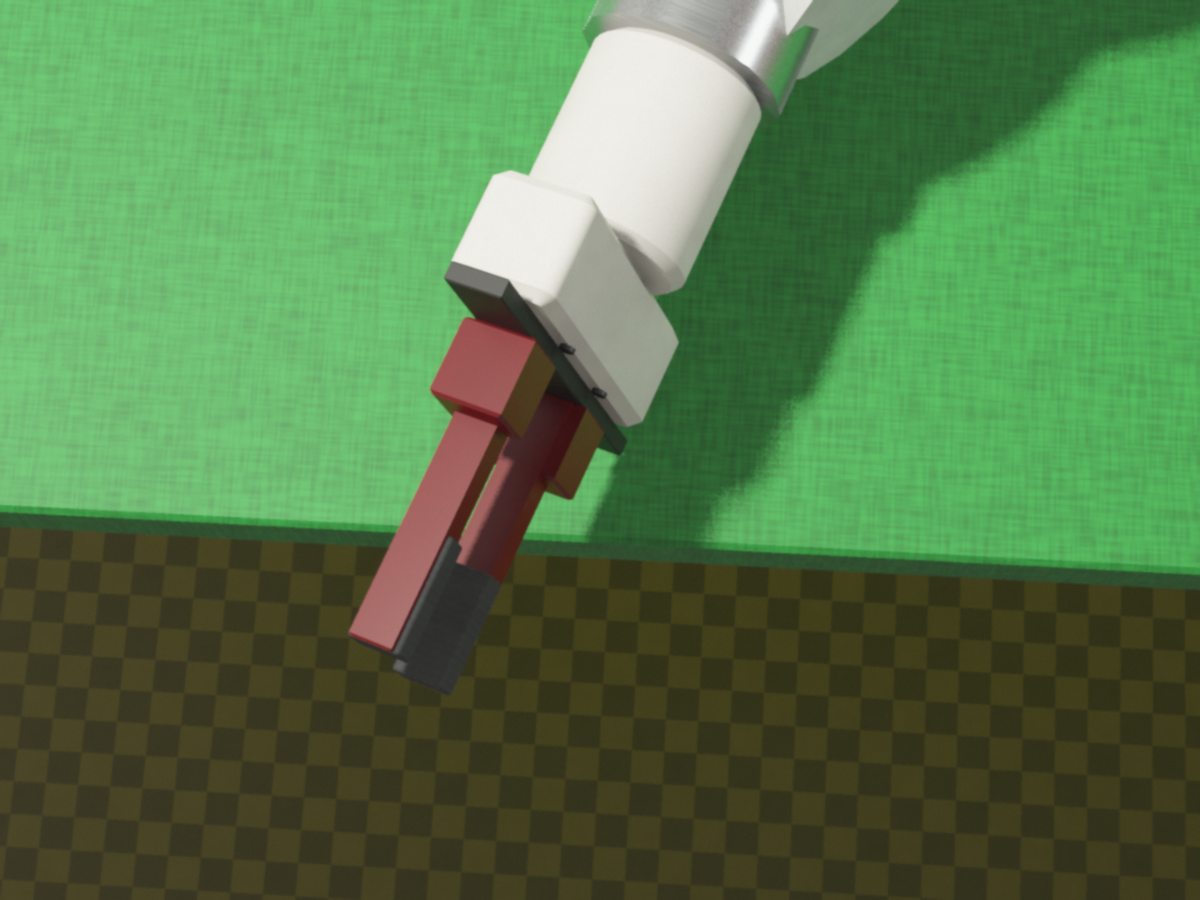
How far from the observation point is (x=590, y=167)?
68.9cm

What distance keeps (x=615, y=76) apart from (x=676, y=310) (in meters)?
0.121

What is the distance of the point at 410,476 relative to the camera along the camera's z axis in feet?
2.585

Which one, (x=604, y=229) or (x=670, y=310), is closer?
(x=604, y=229)

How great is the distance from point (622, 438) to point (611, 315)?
0.068 metres

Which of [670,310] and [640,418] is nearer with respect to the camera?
[640,418]

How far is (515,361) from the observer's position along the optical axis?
66.4 cm

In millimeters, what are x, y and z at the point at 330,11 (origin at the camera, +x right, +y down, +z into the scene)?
(-93, -151, 827)

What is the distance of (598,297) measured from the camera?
0.680m

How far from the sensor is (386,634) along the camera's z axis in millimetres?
658

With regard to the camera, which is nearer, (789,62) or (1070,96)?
(789,62)

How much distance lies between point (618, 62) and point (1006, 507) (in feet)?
0.659

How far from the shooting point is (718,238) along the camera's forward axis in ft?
2.644

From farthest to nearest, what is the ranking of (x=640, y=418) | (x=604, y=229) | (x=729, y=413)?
1. (x=729, y=413)
2. (x=640, y=418)
3. (x=604, y=229)

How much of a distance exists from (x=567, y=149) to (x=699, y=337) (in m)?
0.122

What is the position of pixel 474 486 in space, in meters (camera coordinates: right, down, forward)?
(-0.035, 0.010, 0.670)

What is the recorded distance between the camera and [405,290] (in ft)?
2.634

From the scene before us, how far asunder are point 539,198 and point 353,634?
131mm

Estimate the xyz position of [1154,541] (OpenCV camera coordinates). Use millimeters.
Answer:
(180, 30, 779)

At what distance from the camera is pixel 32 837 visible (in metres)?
1.686

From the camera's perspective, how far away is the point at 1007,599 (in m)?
1.717

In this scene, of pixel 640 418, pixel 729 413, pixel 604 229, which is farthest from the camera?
pixel 729 413

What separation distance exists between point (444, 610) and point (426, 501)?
0.142ft
